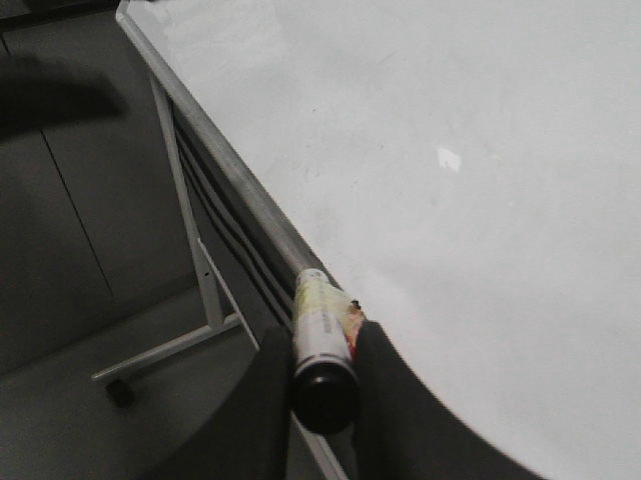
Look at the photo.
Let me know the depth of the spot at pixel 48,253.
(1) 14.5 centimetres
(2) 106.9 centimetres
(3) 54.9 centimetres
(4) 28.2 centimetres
(2) 106.9 centimetres
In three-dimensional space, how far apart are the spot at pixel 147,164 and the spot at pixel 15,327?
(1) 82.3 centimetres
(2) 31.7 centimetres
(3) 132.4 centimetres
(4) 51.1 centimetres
(4) 51.1 centimetres
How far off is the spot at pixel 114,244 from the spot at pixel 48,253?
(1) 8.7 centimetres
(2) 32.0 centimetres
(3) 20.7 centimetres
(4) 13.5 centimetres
(4) 13.5 centimetres
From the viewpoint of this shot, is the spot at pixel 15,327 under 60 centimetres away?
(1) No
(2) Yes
(1) No
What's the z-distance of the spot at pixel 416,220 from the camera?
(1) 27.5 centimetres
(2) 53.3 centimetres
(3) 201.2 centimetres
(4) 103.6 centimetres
(1) 27.5 centimetres
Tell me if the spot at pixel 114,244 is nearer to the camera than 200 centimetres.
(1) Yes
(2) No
(1) Yes
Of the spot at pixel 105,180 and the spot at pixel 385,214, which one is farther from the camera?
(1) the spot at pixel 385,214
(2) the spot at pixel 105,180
(2) the spot at pixel 105,180
